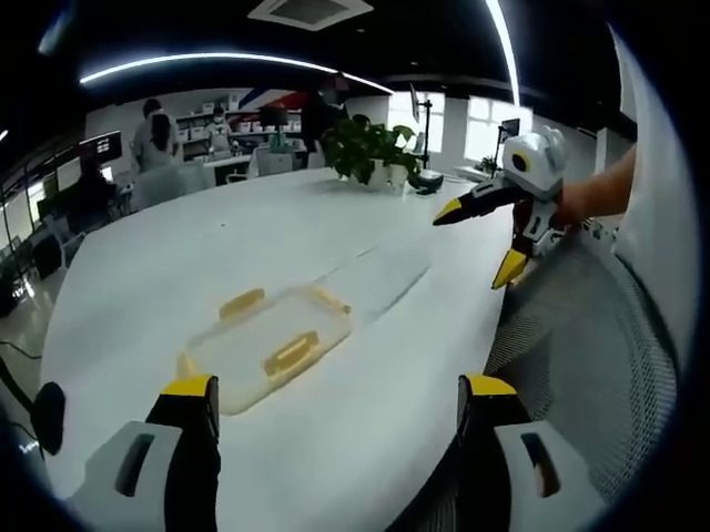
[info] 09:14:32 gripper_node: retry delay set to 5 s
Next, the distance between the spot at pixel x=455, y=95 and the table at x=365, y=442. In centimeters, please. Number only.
607.7
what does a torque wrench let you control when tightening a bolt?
how much torque you apply
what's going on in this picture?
a gripper with yellow-tipped fingers is over a white table holding a clear plastic item with yellow clips, while another gripper is held at the right and people are in the office behind.
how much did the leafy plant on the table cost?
i can't tell what the plant cost from a photo.
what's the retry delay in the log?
the retry delay is set to 5 s.
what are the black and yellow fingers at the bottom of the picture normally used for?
gripping and picking things up
